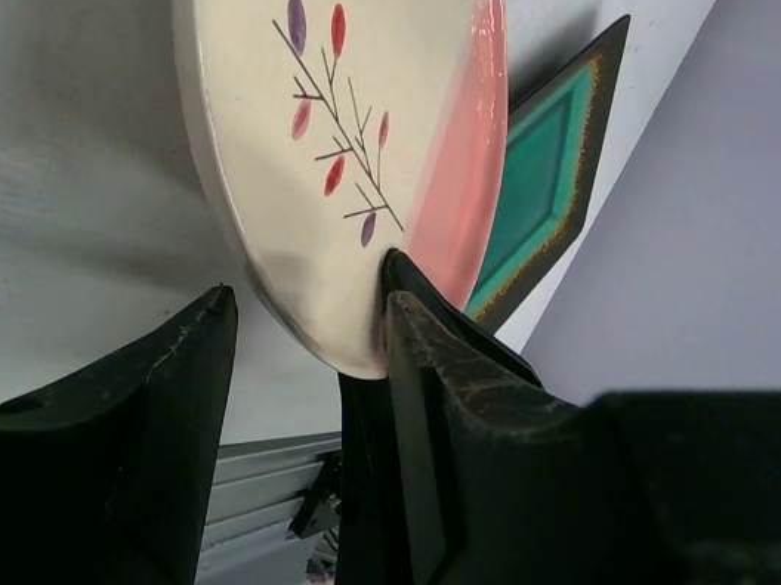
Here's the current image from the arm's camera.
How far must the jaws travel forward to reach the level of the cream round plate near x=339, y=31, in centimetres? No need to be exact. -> 7cm
